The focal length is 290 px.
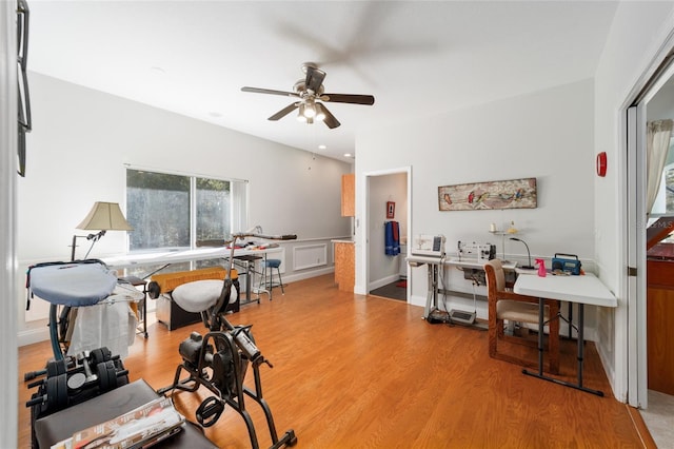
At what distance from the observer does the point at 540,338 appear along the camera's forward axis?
88.6 inches

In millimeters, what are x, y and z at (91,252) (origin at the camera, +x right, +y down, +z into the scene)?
(-2896, 329, 3396)

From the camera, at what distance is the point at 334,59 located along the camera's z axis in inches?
106

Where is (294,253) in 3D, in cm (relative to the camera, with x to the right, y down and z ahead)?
(-87, 59, 591)

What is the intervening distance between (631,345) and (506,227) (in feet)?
5.78

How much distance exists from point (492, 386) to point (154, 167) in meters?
4.57

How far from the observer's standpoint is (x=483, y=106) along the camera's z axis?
366 centimetres

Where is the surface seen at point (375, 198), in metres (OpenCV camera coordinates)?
(0.71, -0.48, 5.34)

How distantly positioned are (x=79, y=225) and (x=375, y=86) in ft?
11.4

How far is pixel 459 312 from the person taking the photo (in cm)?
372

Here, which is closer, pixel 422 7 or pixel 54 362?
pixel 54 362

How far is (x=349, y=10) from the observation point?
209cm

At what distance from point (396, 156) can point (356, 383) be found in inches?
127

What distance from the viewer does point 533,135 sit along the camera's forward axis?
3.33m

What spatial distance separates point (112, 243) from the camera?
3.57 m

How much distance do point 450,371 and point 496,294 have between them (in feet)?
2.63

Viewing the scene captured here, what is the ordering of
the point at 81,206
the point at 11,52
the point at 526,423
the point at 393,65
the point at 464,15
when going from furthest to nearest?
the point at 81,206 → the point at 393,65 → the point at 464,15 → the point at 526,423 → the point at 11,52

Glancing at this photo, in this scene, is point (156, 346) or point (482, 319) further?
point (482, 319)

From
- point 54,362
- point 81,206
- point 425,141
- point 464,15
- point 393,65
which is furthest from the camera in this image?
point 425,141

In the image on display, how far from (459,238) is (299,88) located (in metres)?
2.70

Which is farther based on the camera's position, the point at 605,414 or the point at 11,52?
the point at 605,414

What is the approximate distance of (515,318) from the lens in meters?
2.49

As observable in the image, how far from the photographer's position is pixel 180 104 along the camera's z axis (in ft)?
12.5
